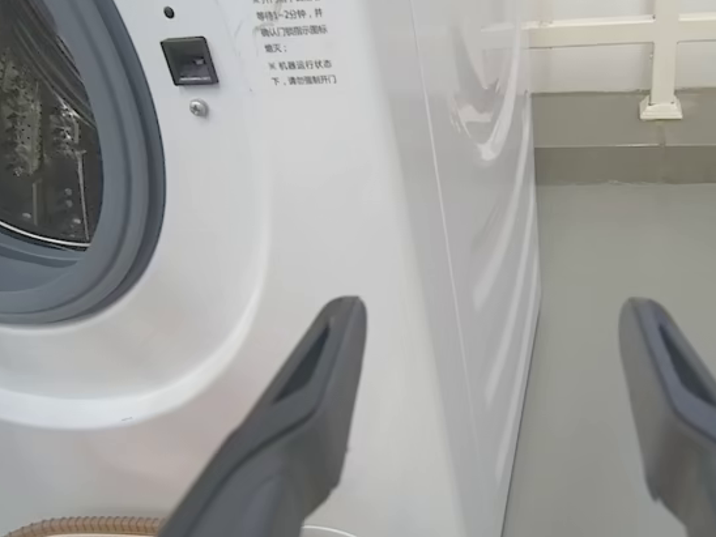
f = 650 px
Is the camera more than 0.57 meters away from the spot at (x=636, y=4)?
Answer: Yes.
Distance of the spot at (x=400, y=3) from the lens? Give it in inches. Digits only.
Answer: 10.2
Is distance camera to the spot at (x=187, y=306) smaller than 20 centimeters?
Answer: No.
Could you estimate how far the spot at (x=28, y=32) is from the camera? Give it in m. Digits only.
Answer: 0.650
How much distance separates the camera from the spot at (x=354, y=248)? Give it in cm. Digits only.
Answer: 30.2
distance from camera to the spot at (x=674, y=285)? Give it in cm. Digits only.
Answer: 77.7
